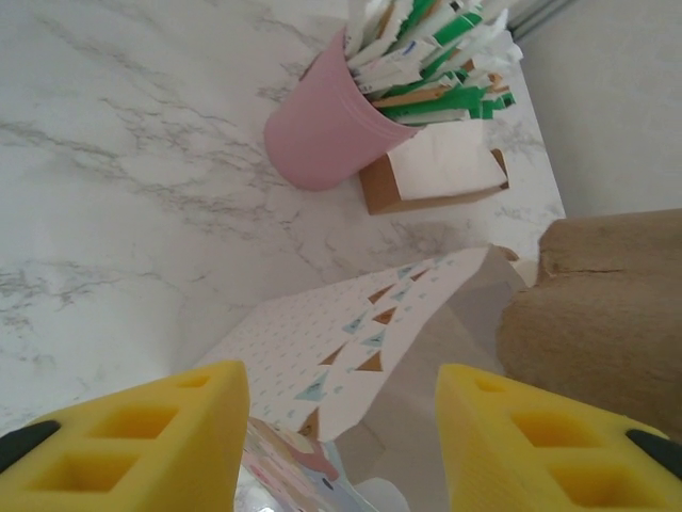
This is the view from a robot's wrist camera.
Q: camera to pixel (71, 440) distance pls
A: 60 mm
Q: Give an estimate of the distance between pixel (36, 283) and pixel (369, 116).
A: 287 mm
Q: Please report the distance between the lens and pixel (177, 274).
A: 370 mm
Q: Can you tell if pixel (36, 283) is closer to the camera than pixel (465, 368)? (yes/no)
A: no
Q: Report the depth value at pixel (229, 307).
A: 389 mm
